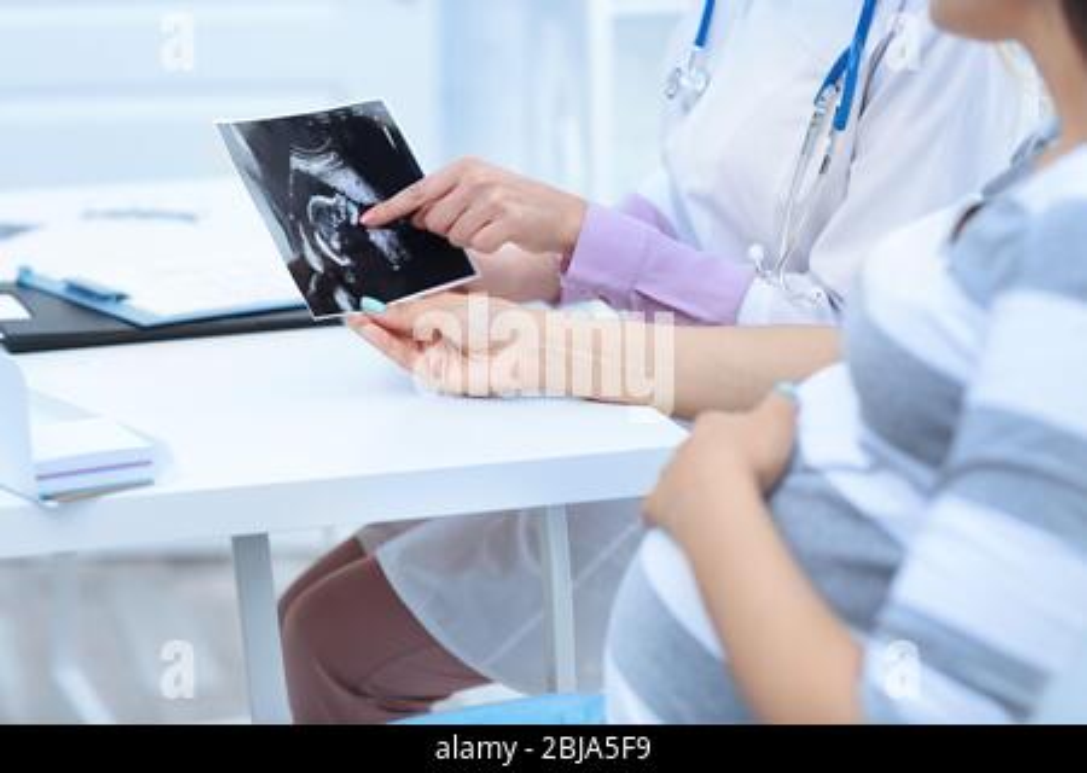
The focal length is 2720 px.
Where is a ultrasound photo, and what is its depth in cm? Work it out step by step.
Position in the image: (334, 204)
Edges: (266, 121), (416, 295)
Size in pixels = √((416 - 266)² + (295 - 121)²) = 230 px
Physical size ≈ 17.0 cm
Distance = focal length · physical size / size in pixels = 2720 · 17.0 / 230 = 201.0 cm
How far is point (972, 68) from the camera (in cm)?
200.0
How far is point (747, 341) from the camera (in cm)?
195.9
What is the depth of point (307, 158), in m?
2.01
